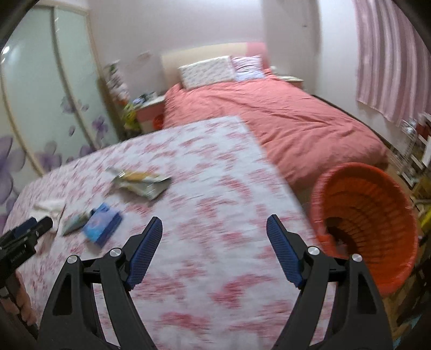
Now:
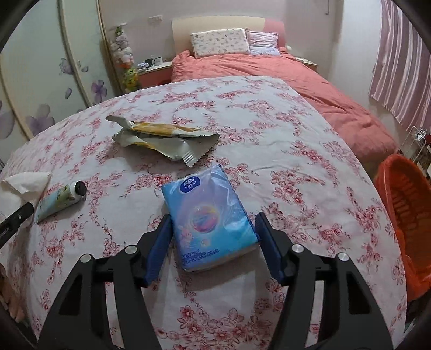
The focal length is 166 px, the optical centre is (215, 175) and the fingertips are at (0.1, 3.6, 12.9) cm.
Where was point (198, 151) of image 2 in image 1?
[158, 190]
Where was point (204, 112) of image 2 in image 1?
[168, 160]
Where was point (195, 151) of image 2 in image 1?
[156, 190]
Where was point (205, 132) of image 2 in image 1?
[163, 177]
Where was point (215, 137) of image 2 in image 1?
[169, 180]
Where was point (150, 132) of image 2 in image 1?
[131, 179]
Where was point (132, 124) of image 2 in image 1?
[122, 173]
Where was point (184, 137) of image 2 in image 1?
[149, 182]
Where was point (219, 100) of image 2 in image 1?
[180, 148]
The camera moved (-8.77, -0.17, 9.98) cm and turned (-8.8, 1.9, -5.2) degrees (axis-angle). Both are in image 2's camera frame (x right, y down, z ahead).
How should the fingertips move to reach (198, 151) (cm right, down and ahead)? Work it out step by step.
Match in image 1: (158, 190)
Lens distortion: too large to triangulate
Estimated depth ≈ 15.9 cm
Right of the camera = (x - centre x) · depth / focal length = (198 - 215) · 15.9 / 166 = -1.6 cm
Down from the camera = (y - centre y) · depth / focal length = (151 - 175) · 15.9 / 166 = -2.3 cm
From the fingertips = (right, down, depth) - fingertips = (-1.6, -2.3, 15.9) - (0.1, 3.6, 12.9) = (-1.7, -5.9, 3.0) cm
Would closing now pinch that exact spot? no
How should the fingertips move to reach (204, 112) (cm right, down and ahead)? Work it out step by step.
Match in image 1: (168, 160)
Lens distortion: small
Corrected for the turn = (168, 160) rotated by (8.8, -1.9, 5.2) degrees = (163, 129)
Parallax in x = 163 - 204 = -41 px
Pixels from centre = 163 - 215 = -52 px
Depth = (focal length · move right - pixels from centre · move ahead) / parallax = (166 · (-8.77) - (-52) · 9.98) / (-41) = (-1455.82 - (-518.96)) / (-41) = -936.86 / (-41) = 22.9 cm
Right of the camera ≈ -1.6 cm
Down from the camera ≈ -9.1 cm
From the fingertips = (right, down, depth) - fingertips = (-1.6, -9.1, 22.9) - (0.1, 3.6, 12.9) = (-1.7, -12.7, 10.0) cm
Would closing now pinch that exact spot? no
